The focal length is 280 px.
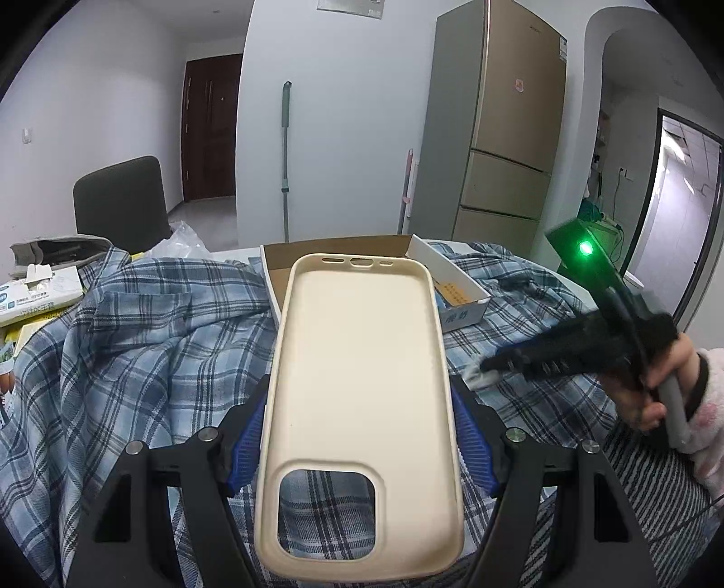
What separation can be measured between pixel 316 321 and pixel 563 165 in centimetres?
173.6

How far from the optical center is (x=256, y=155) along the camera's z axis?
113.4 centimetres

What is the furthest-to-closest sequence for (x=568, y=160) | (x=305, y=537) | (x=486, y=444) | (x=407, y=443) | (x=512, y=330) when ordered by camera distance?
(x=568, y=160)
(x=512, y=330)
(x=305, y=537)
(x=407, y=443)
(x=486, y=444)

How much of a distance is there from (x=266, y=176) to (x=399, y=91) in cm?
81.1

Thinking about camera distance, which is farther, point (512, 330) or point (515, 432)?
point (512, 330)

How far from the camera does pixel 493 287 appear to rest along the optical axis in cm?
41.2

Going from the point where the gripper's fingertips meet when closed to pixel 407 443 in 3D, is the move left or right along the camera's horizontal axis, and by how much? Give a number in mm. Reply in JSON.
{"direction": "right", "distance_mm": 17}

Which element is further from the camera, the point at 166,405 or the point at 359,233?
the point at 359,233

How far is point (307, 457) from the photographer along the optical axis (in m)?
0.088

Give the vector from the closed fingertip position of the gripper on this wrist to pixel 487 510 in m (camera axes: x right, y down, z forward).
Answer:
(0.089, 0.111, 0.011)

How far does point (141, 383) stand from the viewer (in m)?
0.169

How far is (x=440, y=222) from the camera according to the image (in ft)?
4.042

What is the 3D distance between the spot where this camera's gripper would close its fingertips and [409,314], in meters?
0.039

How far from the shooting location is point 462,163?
3.245 feet

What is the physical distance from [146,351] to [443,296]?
337 mm

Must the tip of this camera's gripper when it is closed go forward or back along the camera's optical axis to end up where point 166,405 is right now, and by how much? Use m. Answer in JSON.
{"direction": "forward", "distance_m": 0.040}

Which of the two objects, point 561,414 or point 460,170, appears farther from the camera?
point 460,170

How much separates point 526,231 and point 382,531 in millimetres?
1461

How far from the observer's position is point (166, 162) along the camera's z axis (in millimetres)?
2449

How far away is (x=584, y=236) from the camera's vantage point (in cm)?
13.4

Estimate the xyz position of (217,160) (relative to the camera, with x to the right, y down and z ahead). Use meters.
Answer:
(-1.980, -1.987, 3.070)

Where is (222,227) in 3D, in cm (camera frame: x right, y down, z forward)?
(-143.3, -80.6, 253.0)

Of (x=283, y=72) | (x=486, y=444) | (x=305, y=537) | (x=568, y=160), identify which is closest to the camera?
(x=486, y=444)

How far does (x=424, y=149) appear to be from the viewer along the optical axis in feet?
4.205

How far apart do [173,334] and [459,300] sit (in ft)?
1.074

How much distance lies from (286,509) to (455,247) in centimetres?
55.9

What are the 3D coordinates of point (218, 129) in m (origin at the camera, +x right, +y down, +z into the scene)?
(-1.924, -2.369, 2.813)
